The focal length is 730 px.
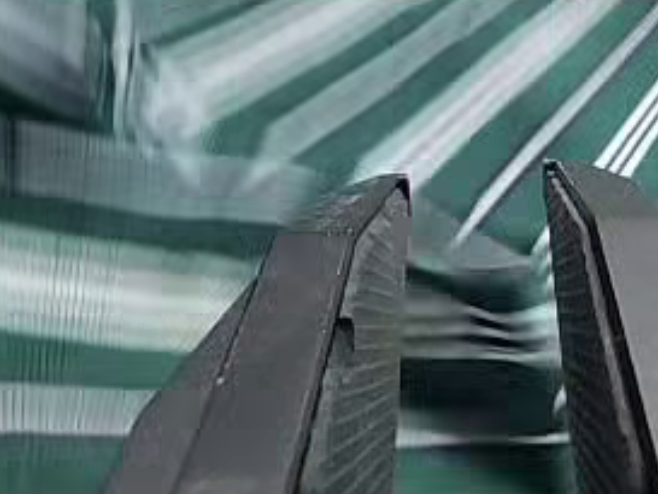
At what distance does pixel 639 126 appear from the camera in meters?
0.235

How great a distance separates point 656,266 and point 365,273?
0.094ft

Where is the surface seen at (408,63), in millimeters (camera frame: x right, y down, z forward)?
(24, -54, 210)

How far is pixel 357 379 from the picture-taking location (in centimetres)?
6.9

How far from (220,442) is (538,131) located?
0.586ft

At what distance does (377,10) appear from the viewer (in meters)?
0.216

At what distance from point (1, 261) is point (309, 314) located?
0.090 m

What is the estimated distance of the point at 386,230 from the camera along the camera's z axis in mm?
85

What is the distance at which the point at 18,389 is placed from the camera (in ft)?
0.440

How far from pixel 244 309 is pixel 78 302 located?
0.259 feet

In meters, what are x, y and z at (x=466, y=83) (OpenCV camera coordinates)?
(0.042, -0.050, 0.217)

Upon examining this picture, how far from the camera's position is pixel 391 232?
0.282ft

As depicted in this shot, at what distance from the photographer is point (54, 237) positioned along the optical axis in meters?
0.144

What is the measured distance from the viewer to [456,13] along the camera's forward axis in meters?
0.230

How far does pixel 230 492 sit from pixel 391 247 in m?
0.035

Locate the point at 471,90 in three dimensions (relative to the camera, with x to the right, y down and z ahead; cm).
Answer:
(4.3, -4.8, 21.6)

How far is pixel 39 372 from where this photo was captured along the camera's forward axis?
0.136 m
